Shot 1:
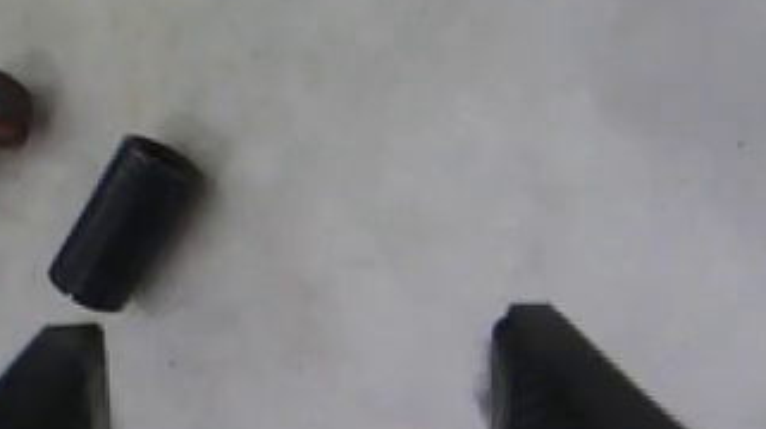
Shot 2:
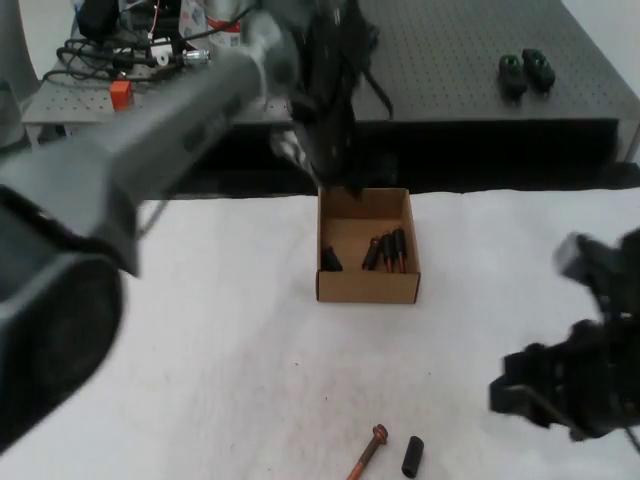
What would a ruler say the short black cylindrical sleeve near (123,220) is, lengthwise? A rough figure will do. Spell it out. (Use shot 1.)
Thirty-four millimetres.

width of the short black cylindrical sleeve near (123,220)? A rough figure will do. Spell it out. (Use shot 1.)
Nineteen millimetres.

